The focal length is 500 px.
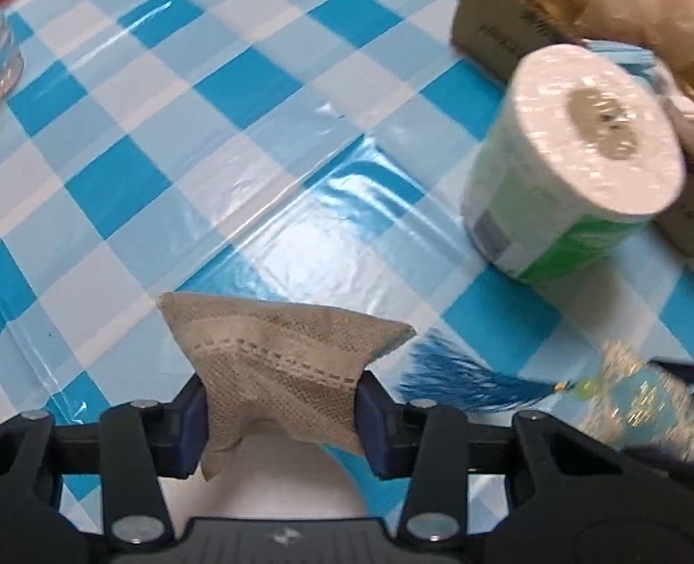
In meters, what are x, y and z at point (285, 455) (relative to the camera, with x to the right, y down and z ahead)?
(-0.022, 0.067, 0.184)

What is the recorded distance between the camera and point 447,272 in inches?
11.38

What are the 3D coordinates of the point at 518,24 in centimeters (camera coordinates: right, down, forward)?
(11.8, -16.7, 28.7)

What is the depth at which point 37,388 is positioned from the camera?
246 millimetres

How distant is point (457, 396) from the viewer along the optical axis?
0.859 ft

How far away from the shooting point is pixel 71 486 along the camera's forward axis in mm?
230

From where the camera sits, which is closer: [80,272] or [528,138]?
[528,138]

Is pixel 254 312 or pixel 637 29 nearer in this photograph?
pixel 254 312

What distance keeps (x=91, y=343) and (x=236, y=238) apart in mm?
105

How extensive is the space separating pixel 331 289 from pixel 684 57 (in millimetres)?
341

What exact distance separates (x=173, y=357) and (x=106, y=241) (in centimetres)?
8.6

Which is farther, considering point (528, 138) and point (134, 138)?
point (134, 138)

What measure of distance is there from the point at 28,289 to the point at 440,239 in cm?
25.5

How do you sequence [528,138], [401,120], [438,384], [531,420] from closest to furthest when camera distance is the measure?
[531,420] < [528,138] < [438,384] < [401,120]

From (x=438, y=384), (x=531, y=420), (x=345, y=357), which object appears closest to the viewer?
(x=531, y=420)

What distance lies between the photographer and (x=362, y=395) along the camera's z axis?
134 mm

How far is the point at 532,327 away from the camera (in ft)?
0.924

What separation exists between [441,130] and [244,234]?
14.8cm

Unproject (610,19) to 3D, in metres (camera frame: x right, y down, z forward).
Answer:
(0.207, -0.192, 0.303)

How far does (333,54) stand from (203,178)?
135mm

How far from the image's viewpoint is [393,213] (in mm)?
299

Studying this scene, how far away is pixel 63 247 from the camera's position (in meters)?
0.275

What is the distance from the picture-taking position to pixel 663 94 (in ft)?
1.009
